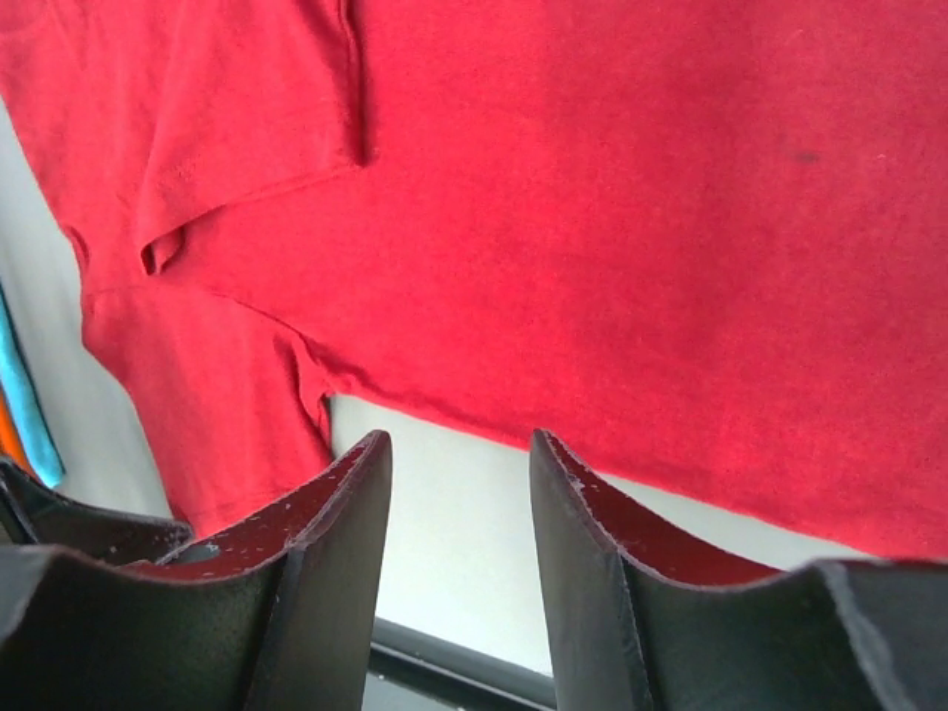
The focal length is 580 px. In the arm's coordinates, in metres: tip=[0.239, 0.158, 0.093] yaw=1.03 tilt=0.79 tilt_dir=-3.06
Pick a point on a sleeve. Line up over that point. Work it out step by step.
Sleeve: at (252, 148)
Spot straight below the gripper: (573, 366)
Gap right in the image ~ -0.153 m
Gap up in the image ~ 0.083 m
Image right, in the arm's axes = (cos(yaw), sin(yaw)) = (cos(1.03), sin(1.03)) = (0.515, 0.857)
Image up, in the arm's axes = (-sin(yaw), cos(yaw)) = (-0.857, 0.515)
Move = gap right * image right + gap up * image up = -0.153 * (0.515, 0.857) + 0.083 * (-0.857, 0.515) = (-0.150, -0.088) m
Goal = tip + move = (0.239, 0.158) + (-0.150, -0.088) = (0.089, 0.070) m
Distance to move = sqrt((-0.150)**2 + (-0.088)**2) = 0.174 m
Already lined up (within 0.02 m)? 0.174 >= 0.02, so no
